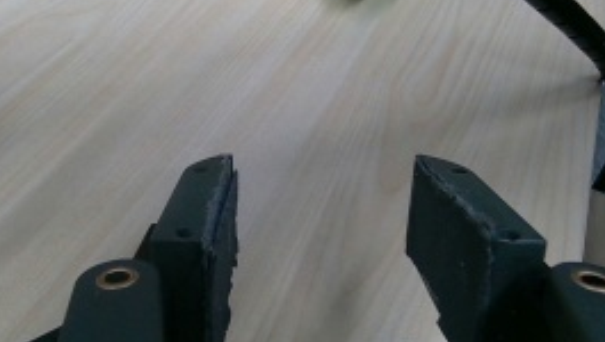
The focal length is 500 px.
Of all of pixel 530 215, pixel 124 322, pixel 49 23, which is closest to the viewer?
pixel 124 322

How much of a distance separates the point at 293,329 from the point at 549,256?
3.61 inches

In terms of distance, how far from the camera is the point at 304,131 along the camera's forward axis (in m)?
0.201

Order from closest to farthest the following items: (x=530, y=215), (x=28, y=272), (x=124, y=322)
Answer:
(x=124, y=322) < (x=28, y=272) < (x=530, y=215)

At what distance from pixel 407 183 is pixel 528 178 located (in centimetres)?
4.7

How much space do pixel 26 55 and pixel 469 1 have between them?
0.728 ft

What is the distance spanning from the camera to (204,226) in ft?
0.251

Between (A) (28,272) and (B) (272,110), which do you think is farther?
(B) (272,110)

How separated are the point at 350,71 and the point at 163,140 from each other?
89 mm

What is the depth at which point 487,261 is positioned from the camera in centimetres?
7.5

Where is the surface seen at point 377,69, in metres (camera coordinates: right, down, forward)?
(0.034, -0.046, 0.226)

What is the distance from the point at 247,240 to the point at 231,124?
0.178 ft

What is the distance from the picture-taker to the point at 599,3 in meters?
0.272

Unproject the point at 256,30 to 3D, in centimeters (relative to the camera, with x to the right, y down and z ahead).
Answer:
(-2.2, -6.8, 23.9)

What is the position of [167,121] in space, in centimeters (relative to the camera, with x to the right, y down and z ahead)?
(-5.5, -2.0, 19.9)

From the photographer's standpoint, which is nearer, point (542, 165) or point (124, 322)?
point (124, 322)

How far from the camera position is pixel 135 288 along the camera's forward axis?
0.066 m

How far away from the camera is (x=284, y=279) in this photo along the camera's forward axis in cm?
16.1

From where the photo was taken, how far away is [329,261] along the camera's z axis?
0.166m

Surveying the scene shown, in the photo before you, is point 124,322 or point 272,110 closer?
point 124,322

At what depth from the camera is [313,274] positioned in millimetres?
163

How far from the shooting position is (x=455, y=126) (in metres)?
0.208
